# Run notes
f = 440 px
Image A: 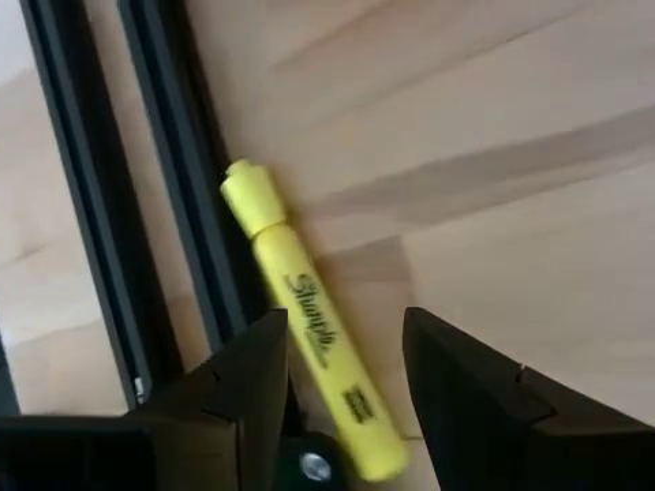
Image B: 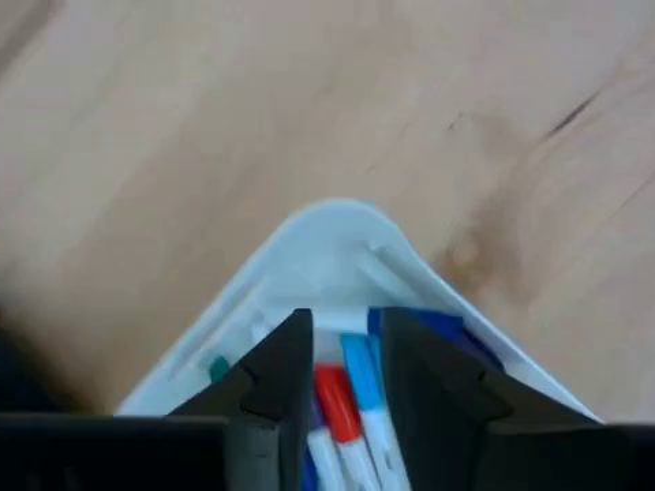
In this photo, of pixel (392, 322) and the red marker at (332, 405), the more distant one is the red marker at (332, 405).
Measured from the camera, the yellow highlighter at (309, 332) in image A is 16.8 cm away.
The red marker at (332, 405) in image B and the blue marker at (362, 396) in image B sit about 1.5 cm from each other.
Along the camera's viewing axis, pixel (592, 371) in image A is 14.0 cm out.
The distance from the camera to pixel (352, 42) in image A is 15.4 cm.
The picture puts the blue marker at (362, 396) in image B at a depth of 20.8 cm.
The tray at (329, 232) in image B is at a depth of 21.4 cm.
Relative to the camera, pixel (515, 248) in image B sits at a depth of 21.1 cm.
